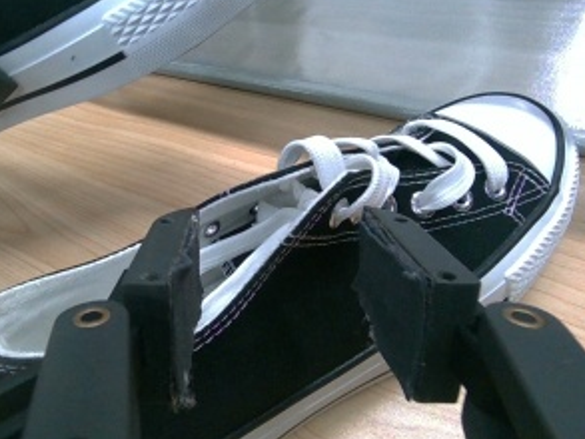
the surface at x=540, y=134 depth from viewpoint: 198 millimeters
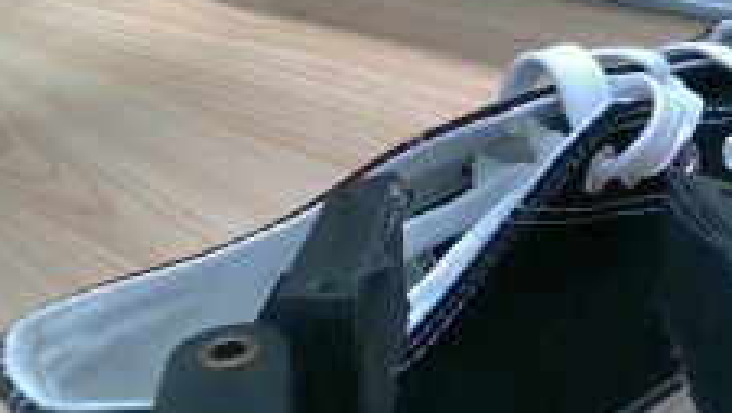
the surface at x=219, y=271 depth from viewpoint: 123 millimeters
